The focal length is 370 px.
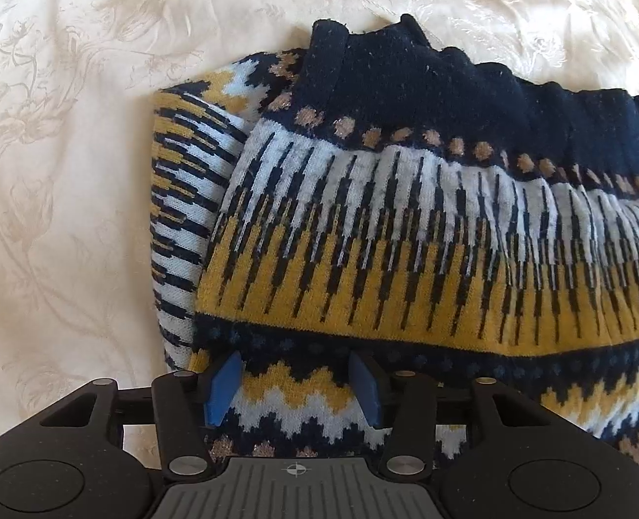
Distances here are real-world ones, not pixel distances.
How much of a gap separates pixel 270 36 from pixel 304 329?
16.8 centimetres

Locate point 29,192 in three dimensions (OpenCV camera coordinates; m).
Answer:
(-0.167, -0.041, 0.162)

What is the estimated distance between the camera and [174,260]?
5.75 inches

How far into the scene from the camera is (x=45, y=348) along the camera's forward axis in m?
0.140

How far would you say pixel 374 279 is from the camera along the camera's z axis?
15.0 cm

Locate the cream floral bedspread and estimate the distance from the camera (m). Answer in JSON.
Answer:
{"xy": [29, 191], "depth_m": 0.162}

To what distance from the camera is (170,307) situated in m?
0.143

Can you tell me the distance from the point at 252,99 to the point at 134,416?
15.8cm

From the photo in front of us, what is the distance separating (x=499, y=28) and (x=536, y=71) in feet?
0.145

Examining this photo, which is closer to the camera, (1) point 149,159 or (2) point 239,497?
(2) point 239,497

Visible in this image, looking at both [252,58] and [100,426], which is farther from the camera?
[252,58]

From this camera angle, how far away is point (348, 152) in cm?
16.5

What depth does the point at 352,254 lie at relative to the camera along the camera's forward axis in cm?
15.3

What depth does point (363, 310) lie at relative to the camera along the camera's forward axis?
0.147 metres

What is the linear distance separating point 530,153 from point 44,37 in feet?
1.285

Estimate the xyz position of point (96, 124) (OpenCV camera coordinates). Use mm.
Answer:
(-126, -80, 173)

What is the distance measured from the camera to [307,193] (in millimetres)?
158
